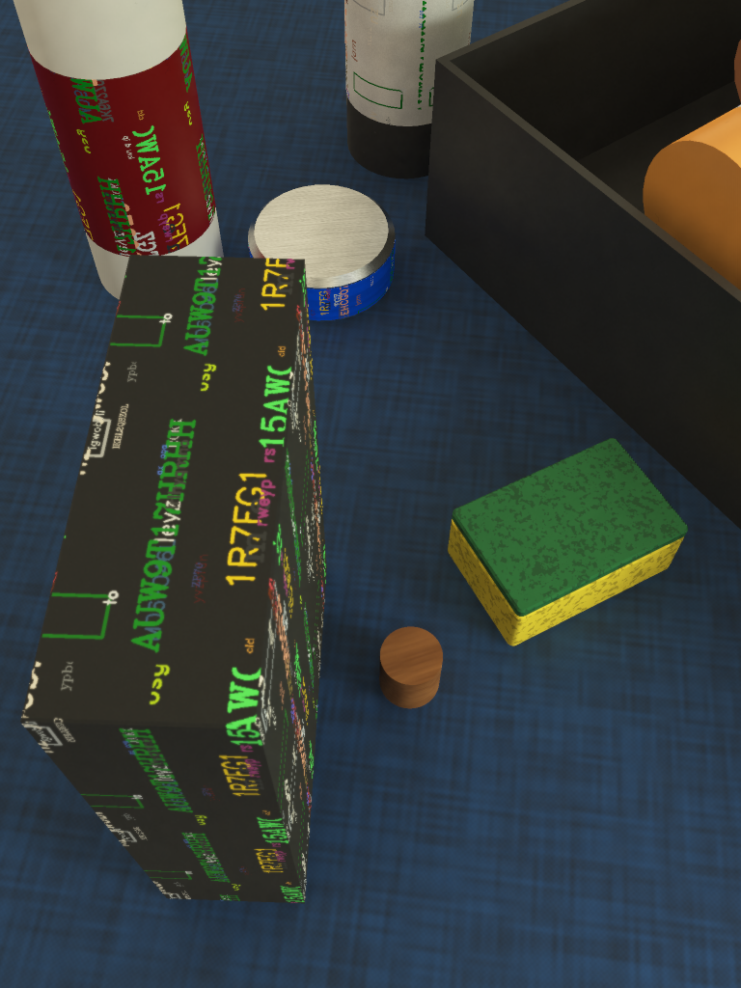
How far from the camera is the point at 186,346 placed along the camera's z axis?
0.973 feet

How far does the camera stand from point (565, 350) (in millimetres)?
552

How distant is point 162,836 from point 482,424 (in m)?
0.293

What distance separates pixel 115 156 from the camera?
494 mm

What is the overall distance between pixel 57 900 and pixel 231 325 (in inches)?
10.04

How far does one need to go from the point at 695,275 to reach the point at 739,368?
0.046 meters

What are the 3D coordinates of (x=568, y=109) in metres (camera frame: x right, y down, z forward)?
(0.121, -0.235, 0.608)

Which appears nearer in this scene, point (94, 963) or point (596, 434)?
point (94, 963)

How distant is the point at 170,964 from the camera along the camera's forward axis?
0.392m

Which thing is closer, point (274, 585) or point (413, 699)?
point (274, 585)

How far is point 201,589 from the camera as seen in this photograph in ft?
0.828

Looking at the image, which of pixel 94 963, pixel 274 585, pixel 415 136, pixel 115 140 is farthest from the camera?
pixel 415 136

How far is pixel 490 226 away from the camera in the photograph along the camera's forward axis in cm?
55.2

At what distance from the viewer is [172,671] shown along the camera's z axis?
0.240 meters

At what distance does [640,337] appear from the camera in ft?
1.614

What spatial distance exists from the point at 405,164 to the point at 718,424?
0.280 meters

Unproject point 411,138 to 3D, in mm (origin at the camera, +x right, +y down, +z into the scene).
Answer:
(26, -222, 621)

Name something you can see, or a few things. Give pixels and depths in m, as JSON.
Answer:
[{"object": "can", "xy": [330, 246], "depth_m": 0.563}, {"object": "sponge", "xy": [563, 539], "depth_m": 0.455}]
